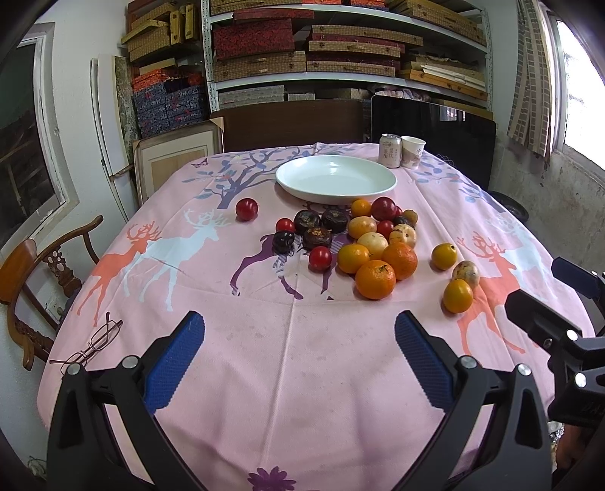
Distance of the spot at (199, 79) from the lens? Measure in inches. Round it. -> 44in
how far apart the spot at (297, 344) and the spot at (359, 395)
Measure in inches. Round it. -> 3in
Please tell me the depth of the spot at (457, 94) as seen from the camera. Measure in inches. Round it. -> 40in
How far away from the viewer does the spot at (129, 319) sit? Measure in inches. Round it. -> 9in
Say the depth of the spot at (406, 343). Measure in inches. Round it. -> 4in
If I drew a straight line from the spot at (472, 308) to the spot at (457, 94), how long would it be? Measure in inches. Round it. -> 63in
